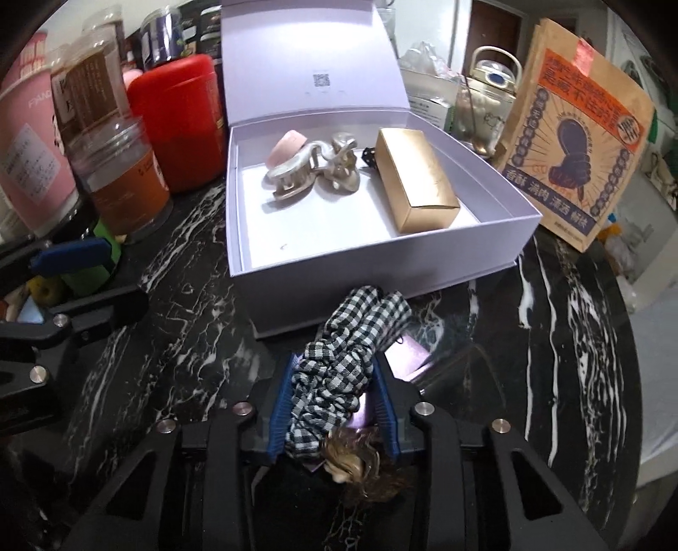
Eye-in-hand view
the surface at 136,321 range from camera = 9.7 centimeters
the surface at 215,339 vs the surface at 397,449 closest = The surface at 397,449
the surface at 451,332 z distance from camera = 15.8 centimeters
the surface at 215,339 to the surface at 397,449 straight line = 13.1 centimeters
